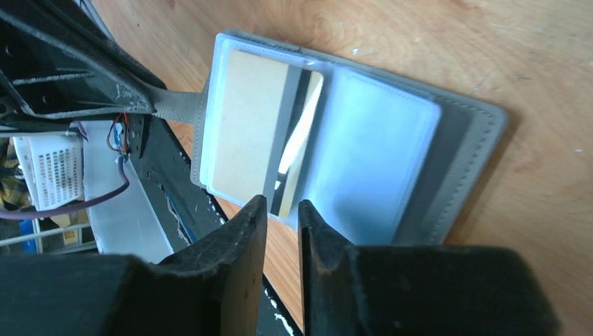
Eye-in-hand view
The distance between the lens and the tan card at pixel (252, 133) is 168mm.
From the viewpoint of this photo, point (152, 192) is 381mm away.
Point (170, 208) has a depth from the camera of 338mm.
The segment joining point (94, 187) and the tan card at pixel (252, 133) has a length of 717mm.
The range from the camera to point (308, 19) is 162mm.
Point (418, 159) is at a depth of 110mm.
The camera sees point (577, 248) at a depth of 93mm.
